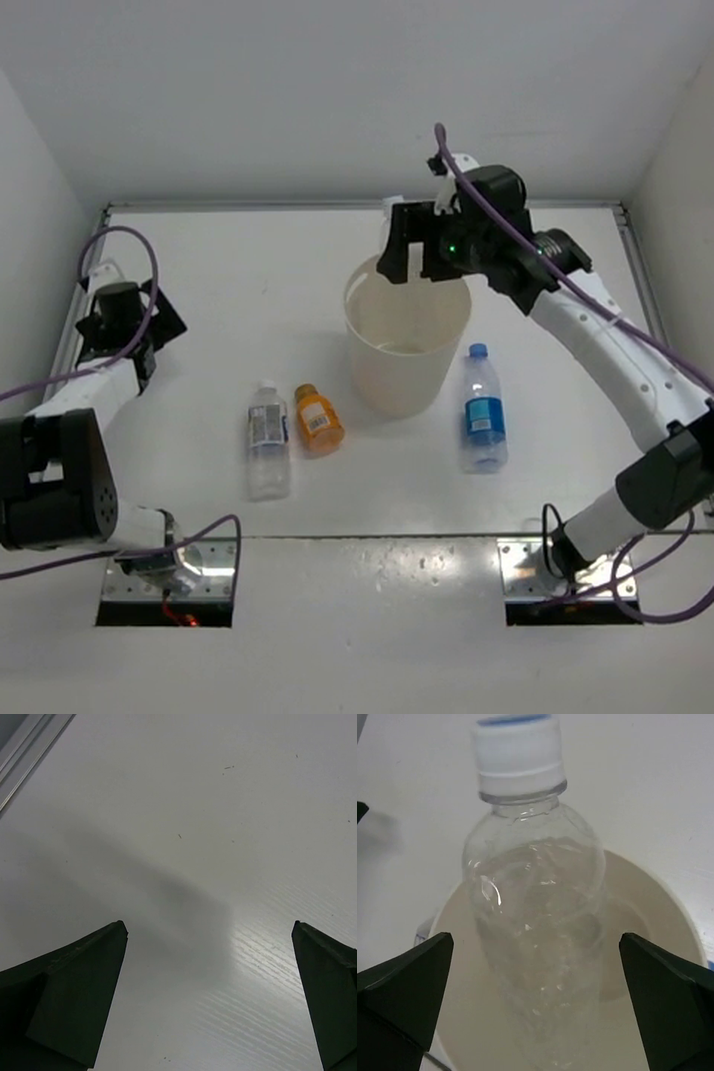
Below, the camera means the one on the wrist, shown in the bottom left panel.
Q1. Which way to the metal rail @ (18, 759) from the tool tip, left or right?
A1. Left

